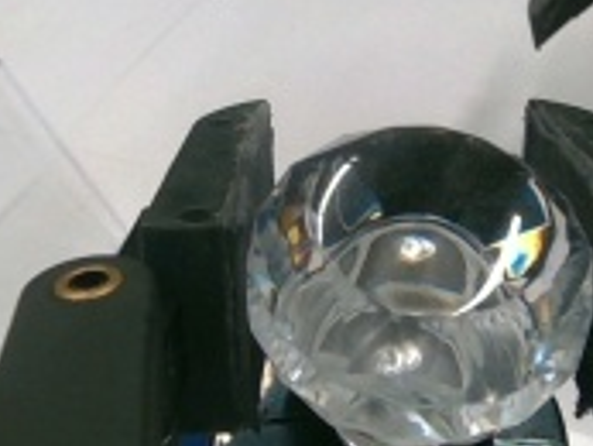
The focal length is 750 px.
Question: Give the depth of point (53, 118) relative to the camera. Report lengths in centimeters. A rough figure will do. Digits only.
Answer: 38

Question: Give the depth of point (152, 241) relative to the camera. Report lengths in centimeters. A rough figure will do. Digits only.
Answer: 8

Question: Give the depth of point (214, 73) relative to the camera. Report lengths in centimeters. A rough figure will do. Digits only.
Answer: 40

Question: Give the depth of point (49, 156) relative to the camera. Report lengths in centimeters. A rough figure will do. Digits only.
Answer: 28

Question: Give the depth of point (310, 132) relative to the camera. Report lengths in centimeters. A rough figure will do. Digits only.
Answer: 36

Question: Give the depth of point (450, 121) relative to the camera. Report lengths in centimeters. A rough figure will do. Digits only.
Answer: 36

